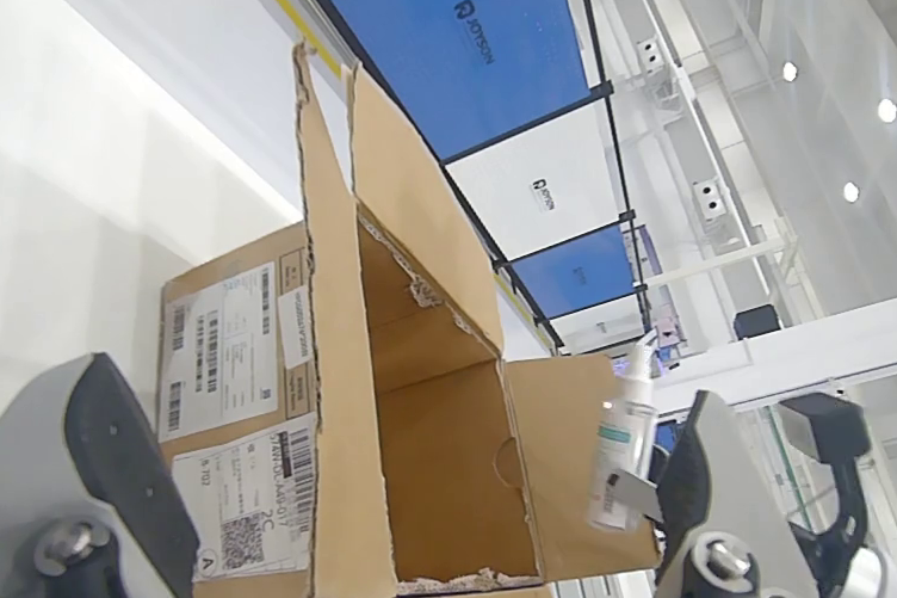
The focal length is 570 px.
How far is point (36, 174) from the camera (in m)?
0.338
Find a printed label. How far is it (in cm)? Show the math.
Pixel: (249, 493)
Endpoints: (242, 439), (256, 573)
Apparent size = √((256 − 242)² + (573 − 439)²) = 135 px
Actual size ≈ 7.5 cm
Depth = focal length × actual size ÷ apparent size = 570 × 7.5 ÷ 135 = 31.7 cm
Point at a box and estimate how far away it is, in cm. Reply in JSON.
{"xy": [345, 331], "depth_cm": 26.0}
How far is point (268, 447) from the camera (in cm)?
32.0
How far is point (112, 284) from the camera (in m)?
0.369
